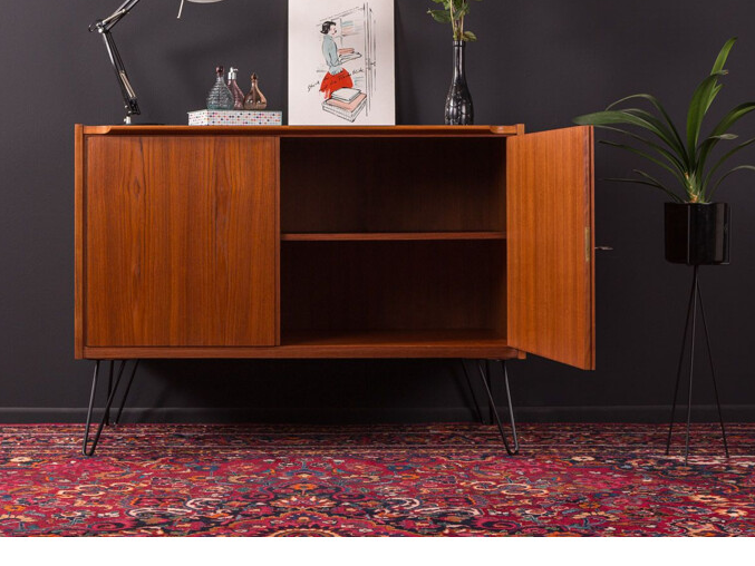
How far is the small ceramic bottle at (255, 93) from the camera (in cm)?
306.6
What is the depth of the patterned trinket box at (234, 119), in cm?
289.8
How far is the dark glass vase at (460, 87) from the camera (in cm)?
306.4
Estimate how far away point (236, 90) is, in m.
3.076
